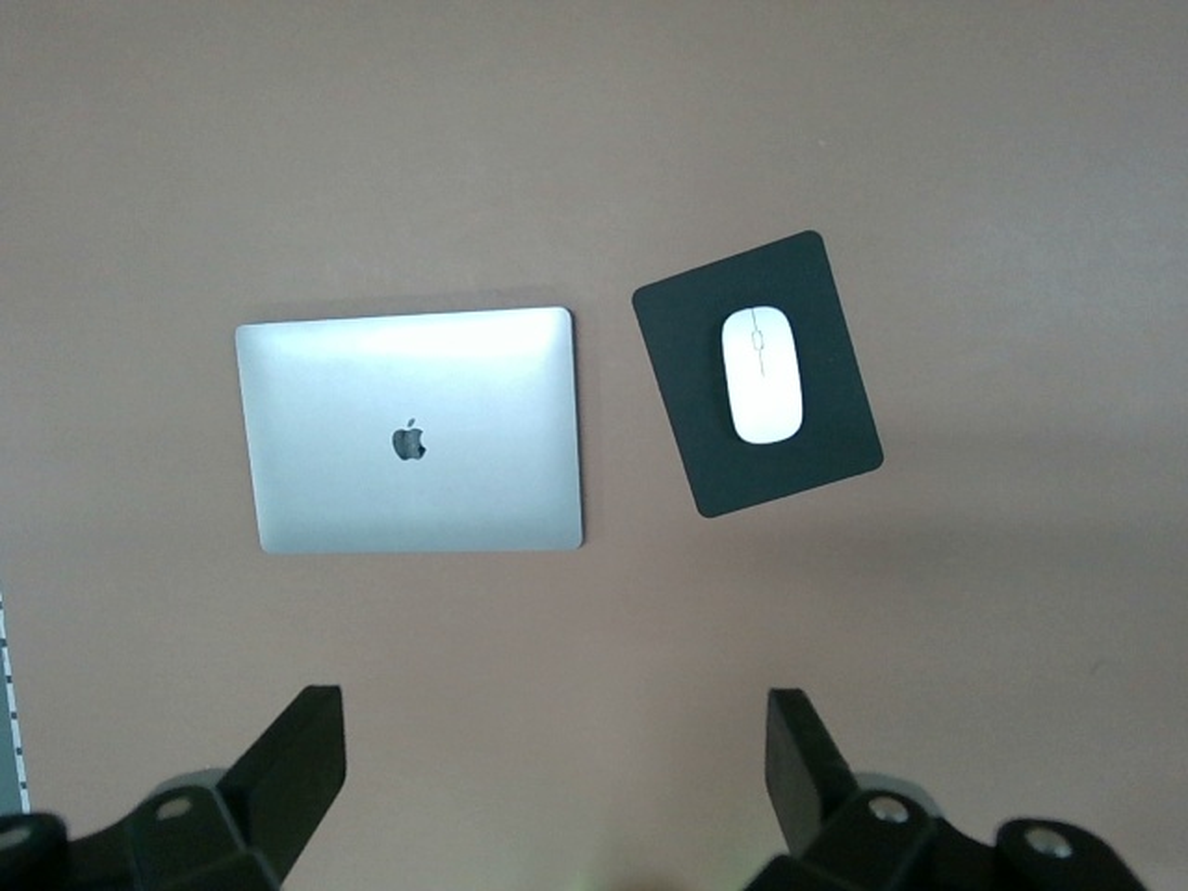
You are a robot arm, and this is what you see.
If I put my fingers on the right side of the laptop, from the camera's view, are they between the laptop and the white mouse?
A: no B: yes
B
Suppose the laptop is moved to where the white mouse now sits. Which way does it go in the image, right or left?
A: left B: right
B
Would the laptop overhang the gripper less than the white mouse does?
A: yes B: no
B
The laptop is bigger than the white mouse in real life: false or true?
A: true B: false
A
